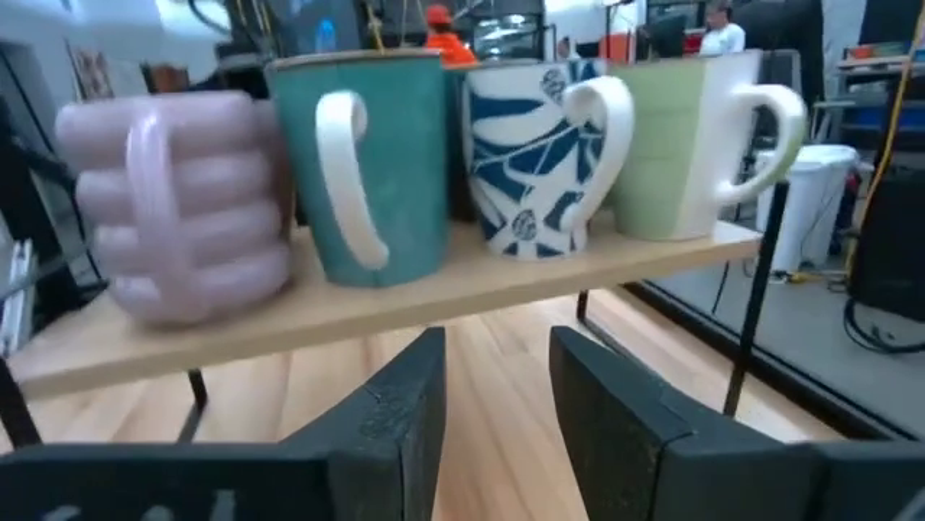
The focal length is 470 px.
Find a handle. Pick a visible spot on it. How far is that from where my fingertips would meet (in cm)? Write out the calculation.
Where the fingertips would meet: at (505, 341), depth ≈ 10.9 cm
Handle: at (341, 116), depth ≈ 19.2 cm
Forward = object depth − fingertip depth = 19.2 − 10.9 = 8.3 cm
Right of the fingertips ≈ -5.9 cm
Down from the fingertips ≈ -7.8 cm
Distance = √(forward² + right² + down²) = √(8.3² + (-5.9)² + (-7.8)²) = 12.8 cm
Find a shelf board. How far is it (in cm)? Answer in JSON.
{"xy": [94, 352], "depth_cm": 21.5}
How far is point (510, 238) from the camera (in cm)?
27.2
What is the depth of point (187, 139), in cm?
19.6
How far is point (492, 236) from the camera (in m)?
0.28
